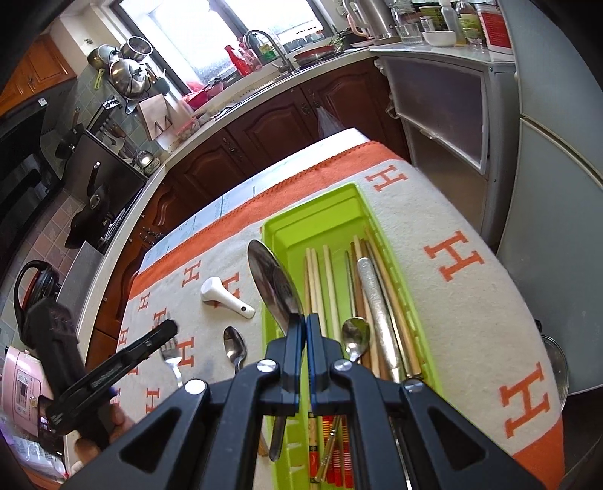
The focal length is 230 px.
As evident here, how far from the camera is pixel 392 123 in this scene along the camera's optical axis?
35.45 inches

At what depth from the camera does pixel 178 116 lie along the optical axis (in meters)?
1.058

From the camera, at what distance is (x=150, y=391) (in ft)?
0.855

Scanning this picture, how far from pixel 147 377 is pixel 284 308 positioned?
0.341 metres

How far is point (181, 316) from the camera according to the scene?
0.323m

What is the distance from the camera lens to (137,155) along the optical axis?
3.056ft

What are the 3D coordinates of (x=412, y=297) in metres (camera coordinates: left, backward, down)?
(-0.097, -0.185, 0.034)

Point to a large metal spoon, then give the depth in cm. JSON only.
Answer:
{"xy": [273, 287], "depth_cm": 12.5}

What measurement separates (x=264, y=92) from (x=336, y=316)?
3.085 feet

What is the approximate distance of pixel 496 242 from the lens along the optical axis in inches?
23.95

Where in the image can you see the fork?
[171,352]

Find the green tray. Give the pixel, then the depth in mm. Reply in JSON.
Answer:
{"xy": [290, 222], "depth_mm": 269}

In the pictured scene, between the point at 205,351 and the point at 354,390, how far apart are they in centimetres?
25.1

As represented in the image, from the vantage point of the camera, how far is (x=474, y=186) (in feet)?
1.836

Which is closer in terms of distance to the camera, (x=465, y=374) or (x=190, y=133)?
(x=465, y=374)

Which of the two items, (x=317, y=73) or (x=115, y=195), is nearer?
(x=317, y=73)

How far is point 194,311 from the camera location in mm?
313

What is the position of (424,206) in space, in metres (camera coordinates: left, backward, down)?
(-0.139, -0.232, -0.060)

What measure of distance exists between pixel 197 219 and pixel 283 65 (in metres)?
1.109

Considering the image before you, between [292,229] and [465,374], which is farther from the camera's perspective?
[292,229]
